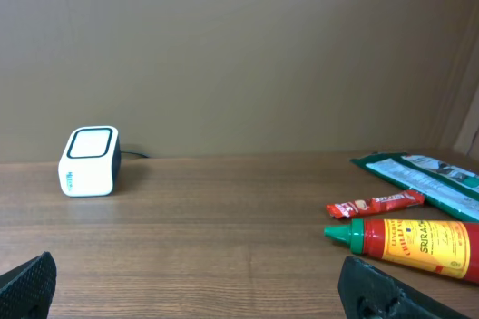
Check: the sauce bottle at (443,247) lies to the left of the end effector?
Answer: no
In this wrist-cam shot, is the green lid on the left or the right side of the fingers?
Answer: right
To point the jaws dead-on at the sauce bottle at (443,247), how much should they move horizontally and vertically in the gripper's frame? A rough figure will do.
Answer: right by 256mm, down by 137mm
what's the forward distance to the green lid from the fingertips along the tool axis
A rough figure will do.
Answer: about 219mm
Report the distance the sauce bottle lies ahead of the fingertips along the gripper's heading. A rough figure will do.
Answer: about 171mm
